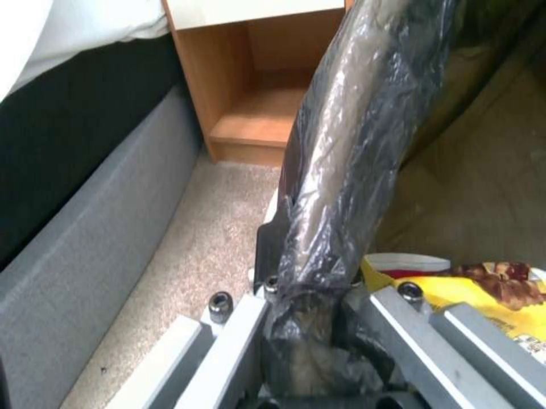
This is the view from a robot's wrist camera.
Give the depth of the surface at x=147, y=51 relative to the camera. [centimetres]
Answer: The camera is 60.3 centimetres from the surface at x=147, y=51.
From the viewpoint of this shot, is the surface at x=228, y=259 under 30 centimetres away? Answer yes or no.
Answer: no
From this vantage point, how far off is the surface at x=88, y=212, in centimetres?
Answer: 50.5 centimetres or so.
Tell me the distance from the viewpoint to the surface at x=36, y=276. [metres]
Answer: I'd estimate 0.437 metres.
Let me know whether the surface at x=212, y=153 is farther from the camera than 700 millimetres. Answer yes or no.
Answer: yes
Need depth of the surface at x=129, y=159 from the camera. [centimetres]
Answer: Its depth is about 58.2 centimetres.
